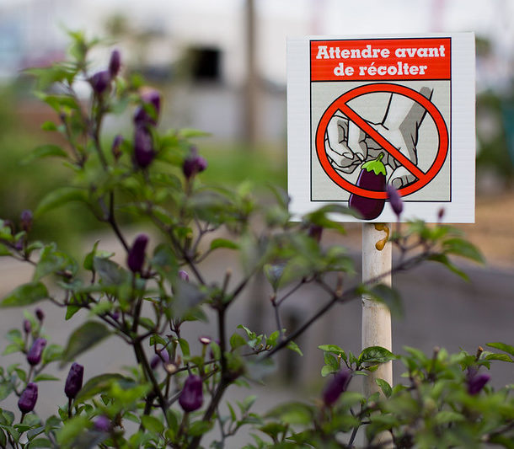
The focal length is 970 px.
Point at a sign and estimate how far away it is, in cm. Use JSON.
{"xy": [382, 124], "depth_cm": 76.6}
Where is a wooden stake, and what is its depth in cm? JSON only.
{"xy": [374, 307], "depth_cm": 78.9}
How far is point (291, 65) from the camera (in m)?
0.776
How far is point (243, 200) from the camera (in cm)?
62.7
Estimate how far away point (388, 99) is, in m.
0.765
